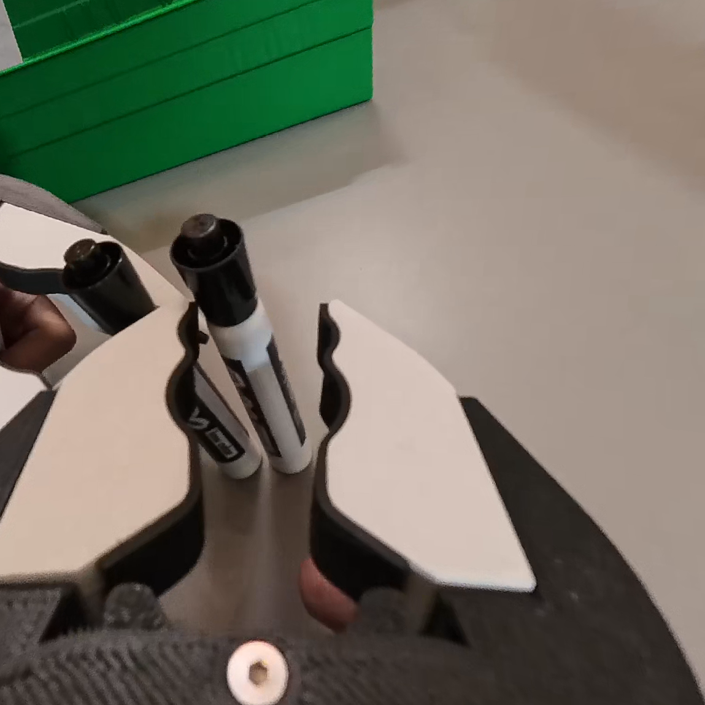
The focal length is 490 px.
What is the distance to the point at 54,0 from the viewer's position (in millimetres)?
385

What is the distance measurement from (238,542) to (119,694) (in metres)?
0.148

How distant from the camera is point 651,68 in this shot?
0.326m

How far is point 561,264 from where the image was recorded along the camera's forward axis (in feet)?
0.813

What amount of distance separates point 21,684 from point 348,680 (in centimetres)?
3.3

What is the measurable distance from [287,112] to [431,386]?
305 mm

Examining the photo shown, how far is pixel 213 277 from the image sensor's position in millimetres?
110

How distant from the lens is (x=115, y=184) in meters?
0.341

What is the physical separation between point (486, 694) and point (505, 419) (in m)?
0.158

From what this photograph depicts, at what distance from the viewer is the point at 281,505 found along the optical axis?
0.194 meters

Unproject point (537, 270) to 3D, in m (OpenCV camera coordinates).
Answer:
(0.081, -0.038, 0.247)

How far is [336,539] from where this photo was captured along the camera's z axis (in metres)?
0.074

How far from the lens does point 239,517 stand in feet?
0.632

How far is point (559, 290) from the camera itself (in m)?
0.240

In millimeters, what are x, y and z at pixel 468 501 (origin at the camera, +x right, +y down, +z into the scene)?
(16, 22, 80)

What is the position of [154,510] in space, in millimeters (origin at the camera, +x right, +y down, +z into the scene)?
(-29, 23, 68)
